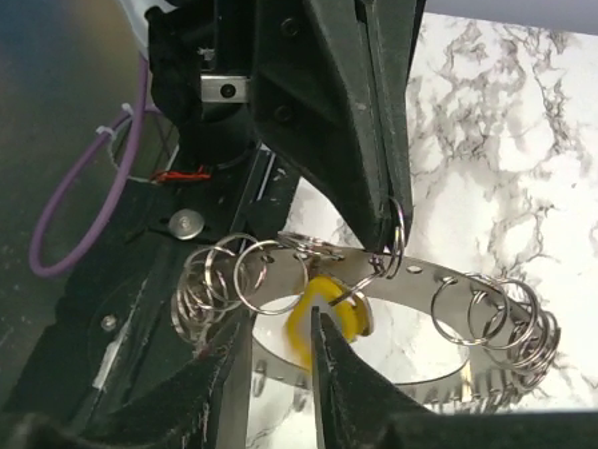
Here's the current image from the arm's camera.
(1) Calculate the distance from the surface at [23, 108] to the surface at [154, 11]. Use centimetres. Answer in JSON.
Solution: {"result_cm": 24.5}
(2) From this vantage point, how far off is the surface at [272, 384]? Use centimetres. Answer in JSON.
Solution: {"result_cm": 36.9}
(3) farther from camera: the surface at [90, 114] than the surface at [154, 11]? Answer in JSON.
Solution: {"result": true}
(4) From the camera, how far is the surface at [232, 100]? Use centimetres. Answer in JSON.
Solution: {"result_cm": 20.2}
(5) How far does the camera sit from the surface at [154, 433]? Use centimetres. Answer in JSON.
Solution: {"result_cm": 7.0}
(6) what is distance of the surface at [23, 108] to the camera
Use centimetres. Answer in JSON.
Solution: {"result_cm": 53.0}
